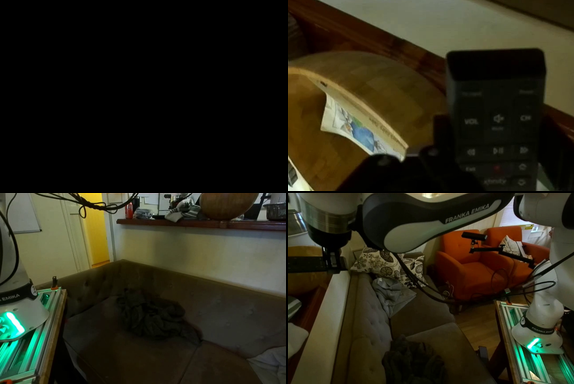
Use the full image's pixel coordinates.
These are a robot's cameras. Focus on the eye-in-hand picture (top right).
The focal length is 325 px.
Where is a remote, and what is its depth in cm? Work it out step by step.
Location: (498, 109)
Edges: (453, 128), (539, 127)
Size in the image = sqrt((539 - 453)^2 + (128 - 127)^2) = 86 px
True size ≈ 4.1 cm
Distance from the camera = focal length * true size / size in the image = 325 * 4.1 / 86 = 15.5 cm
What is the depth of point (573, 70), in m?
0.546
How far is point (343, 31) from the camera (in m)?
0.440
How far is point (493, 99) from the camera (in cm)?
14.8
